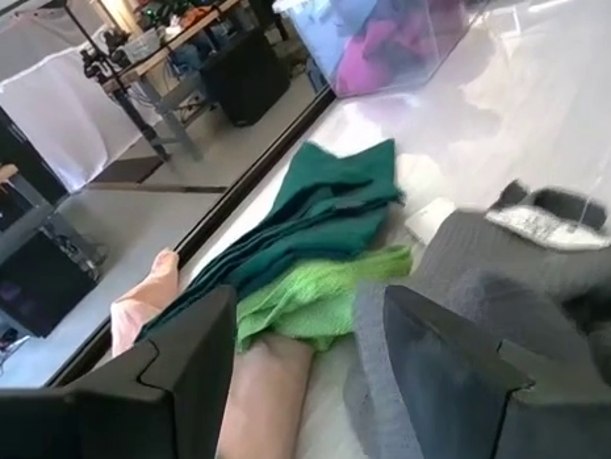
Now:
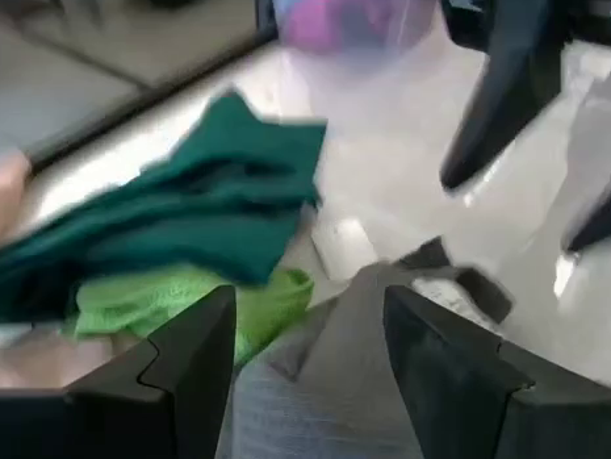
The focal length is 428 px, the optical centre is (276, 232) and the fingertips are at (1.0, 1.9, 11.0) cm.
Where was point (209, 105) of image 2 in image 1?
[292, 158]
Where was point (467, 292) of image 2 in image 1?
[545, 210]
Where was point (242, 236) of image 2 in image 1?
[338, 230]
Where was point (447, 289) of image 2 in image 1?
[522, 212]
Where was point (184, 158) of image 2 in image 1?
[282, 198]
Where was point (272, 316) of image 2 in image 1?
[375, 280]
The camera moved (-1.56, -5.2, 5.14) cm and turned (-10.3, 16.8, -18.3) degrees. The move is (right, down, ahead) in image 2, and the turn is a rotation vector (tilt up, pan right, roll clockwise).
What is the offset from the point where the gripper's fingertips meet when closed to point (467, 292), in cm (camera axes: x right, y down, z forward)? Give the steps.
Match in image 1: (545, 210)
Lens distortion: small
With the camera's turn undone = (545, 210) rotated by (10.3, -16.8, 18.3) degrees = (402, 198)
Shift in y = 198 − 292 = -94 px
Pixels from centre = 198 − 232 = -34 px
Depth = (focal length × move down − pixels from centre × move ahead) / shift = (428 × (-5.2) − (-34) × 5.14) / (-94) = (-2225.6 − (-174.76)) / (-94) = -2050.84 / (-94) = 21.8 cm
Right of the camera = (x − centre x) × depth / focal length = (467 − 276) × 21.8 / 428 = 9.7 cm
Down from the camera = (y − centre y) × depth / focal length = (292 − 232) × 21.8 / 428 = 3.1 cm
Offset = (right, down, depth) − fingertips = (9.7, 3.1, 21.8) − (1.0, 1.9, 11.0) = (8.7, 1.2, 10.8) cm
Would closing now pinch that exact spot? no
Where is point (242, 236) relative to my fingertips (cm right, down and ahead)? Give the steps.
Match in image 1: (338, 230)
Lens distortion: small
With the camera's turn undone = (338, 230) rotated by (10.3, -16.8, 18.3) degrees = (223, 153)
Shift in y = 153 − 236 = -83 px
Pixels from centre = 153 − 232 = -79 px
Depth = (focal length × move down − pixels from centre × move ahead) / shift = (428 × (-5.2) − (-79) × 5.14) / (-83) = (-2225.6 − (-406.06)) / (-83) = -1819.54 / (-83) = 21.9 cm
Right of the camera = (x − centre x) × depth / focal length = (242 − 276) × 21.9 / 428 = -1.7 cm
Down from the camera = (y − centre y) × depth / focal length = (236 − 232) × 21.9 / 428 = 0.2 cm
Offset = (right, down, depth) − fingertips = (-1.7, 0.2, 21.9) − (1.0, 1.9, 11.0) = (-2.7, -1.7, 10.9) cm
Would closing now pinch that exact spot? no
